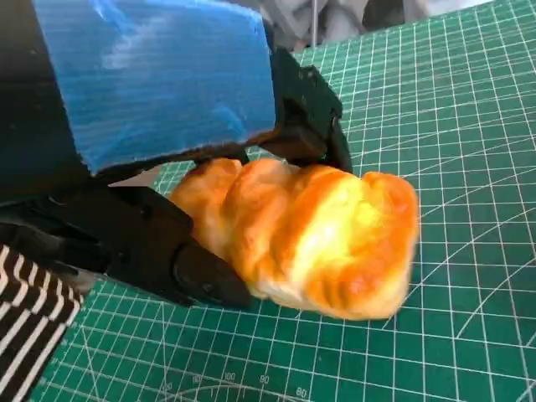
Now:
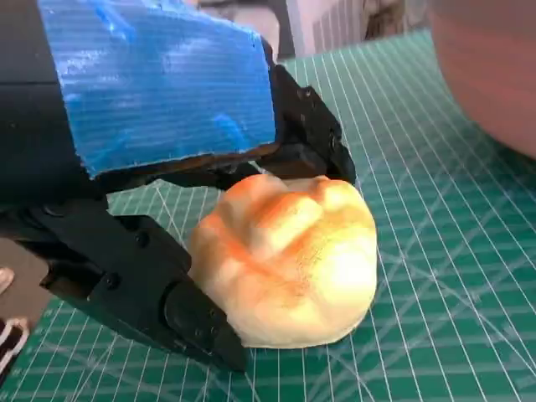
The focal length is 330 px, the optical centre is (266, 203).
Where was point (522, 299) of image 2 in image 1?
out of view
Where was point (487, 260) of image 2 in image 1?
out of view
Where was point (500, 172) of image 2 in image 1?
out of view
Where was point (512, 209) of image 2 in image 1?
out of view
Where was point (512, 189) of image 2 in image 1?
out of view
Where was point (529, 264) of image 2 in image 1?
out of view
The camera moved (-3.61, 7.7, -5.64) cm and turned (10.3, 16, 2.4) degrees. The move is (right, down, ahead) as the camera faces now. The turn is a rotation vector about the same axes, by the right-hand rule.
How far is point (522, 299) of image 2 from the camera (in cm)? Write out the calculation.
Match in image 1: out of view, so can't triangulate
Depth by eye ≈ 11.7 cm
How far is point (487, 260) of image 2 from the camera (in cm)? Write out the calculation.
Match in image 1: out of view, so can't triangulate
Depth by eye ≈ 13.1 cm
